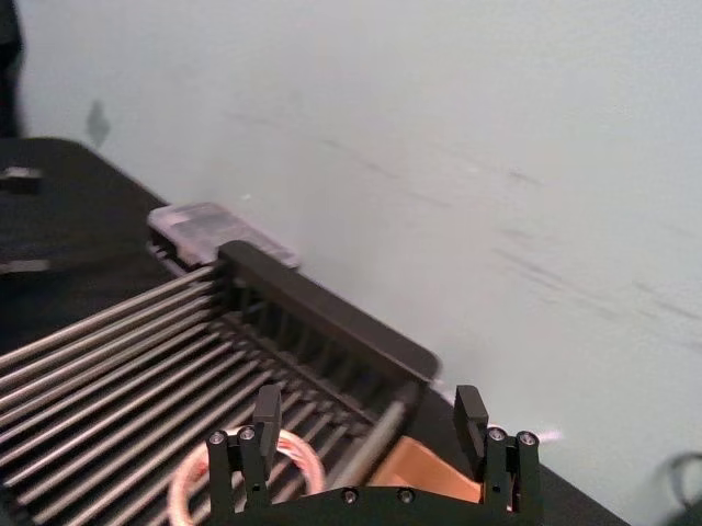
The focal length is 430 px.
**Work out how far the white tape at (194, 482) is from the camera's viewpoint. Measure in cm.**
About 27.8 cm from the camera.

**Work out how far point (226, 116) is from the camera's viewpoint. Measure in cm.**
About 48.8 cm from the camera.

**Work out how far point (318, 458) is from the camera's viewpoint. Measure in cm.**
About 32.1 cm from the camera.

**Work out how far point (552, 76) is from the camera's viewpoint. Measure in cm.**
About 28.4 cm from the camera.

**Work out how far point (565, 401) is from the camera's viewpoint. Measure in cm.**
About 34.7 cm from the camera.

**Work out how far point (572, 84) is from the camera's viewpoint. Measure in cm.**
About 27.8 cm from the camera.

